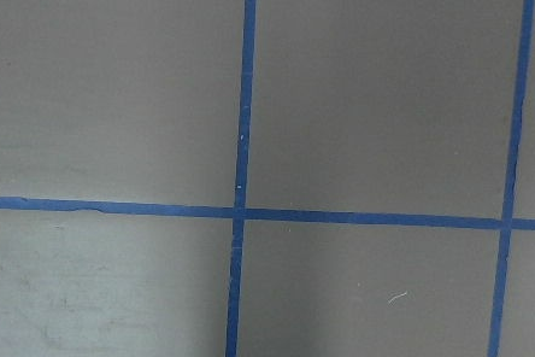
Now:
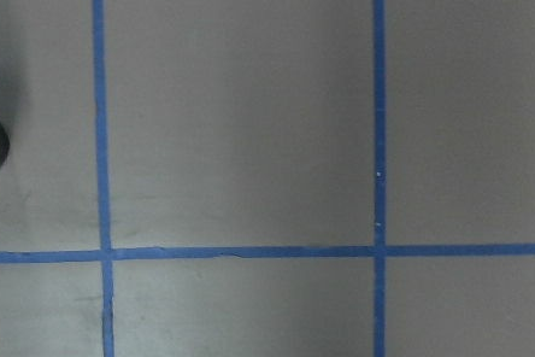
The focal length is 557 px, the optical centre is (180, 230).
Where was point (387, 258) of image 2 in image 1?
[246, 221]
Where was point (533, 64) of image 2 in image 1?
[393, 39]
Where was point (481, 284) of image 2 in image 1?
[333, 250]
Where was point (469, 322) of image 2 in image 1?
[320, 287]
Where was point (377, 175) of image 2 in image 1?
[241, 138]
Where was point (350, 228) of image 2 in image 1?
[210, 189]
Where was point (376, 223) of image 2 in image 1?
[236, 186]
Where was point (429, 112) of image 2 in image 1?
[292, 80]
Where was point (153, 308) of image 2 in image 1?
[12, 258]
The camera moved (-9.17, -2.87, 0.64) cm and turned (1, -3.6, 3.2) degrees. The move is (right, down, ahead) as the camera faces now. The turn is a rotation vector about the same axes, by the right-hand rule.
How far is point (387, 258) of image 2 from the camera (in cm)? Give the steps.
In image 1: (246, 221)
Lens distortion: small
Corrected for the turn = (246, 221) rotated by (-1, 3.6, -3.2) degrees = (281, 226)
Parallax in x = 281 - 387 = -106 px
Pixels from centre = 281 - 180 = 101 px
Depth = (focal length * move right - pixels from centre * move ahead) / parallax = (557 * (-9.17) - 101 * 0.64) / (-106) = (-5107.69 - 64.64) / (-106) = -5172.33 / (-106) = 48.8 cm
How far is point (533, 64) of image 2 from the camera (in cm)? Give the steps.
In image 1: (393, 39)
Lens distortion: small
Corrected for the turn = (393, 39) rotated by (-1, 3.6, -3.2) degrees = (422, 32)
Parallax in x = 422 - 533 = -111 px
Pixels from centre = 422 - 180 = 242 px
Depth = (focal length * move right - pixels from centre * move ahead) / parallax = (557 * (-9.17) - 242 * 0.64) / (-111) = (-5107.69 - 154.88) / (-111) = -5262.57 / (-111) = 47.4 cm
